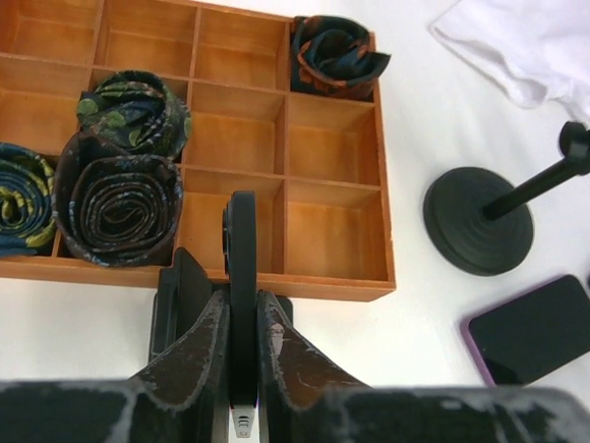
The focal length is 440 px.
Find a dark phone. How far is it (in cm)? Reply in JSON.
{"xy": [538, 331], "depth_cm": 39.9}
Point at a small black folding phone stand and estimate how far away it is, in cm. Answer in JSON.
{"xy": [475, 209], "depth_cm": 41.8}
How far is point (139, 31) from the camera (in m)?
0.425
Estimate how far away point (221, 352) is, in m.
0.091
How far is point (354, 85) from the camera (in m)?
0.368
